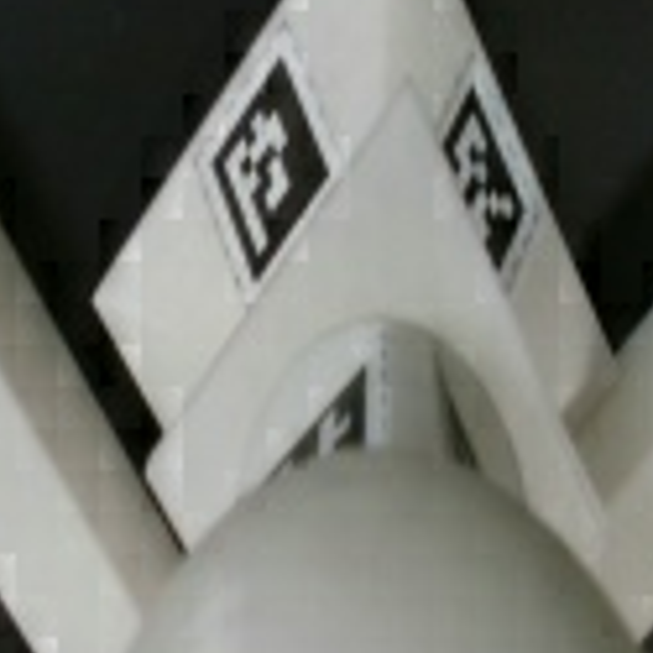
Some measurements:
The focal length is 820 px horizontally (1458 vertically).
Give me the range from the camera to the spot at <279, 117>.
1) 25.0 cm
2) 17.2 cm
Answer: 2) 17.2 cm
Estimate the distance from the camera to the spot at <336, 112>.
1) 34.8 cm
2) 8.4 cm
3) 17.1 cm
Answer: 3) 17.1 cm
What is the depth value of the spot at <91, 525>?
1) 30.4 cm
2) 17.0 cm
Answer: 2) 17.0 cm
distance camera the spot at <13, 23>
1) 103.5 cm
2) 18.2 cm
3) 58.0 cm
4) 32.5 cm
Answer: 2) 18.2 cm
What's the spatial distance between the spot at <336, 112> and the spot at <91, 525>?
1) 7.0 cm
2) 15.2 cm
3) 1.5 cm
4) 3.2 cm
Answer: 1) 7.0 cm
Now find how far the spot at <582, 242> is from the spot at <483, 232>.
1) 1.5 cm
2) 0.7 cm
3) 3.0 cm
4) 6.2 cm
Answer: 3) 3.0 cm
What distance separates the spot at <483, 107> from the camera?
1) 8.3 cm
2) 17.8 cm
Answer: 2) 17.8 cm
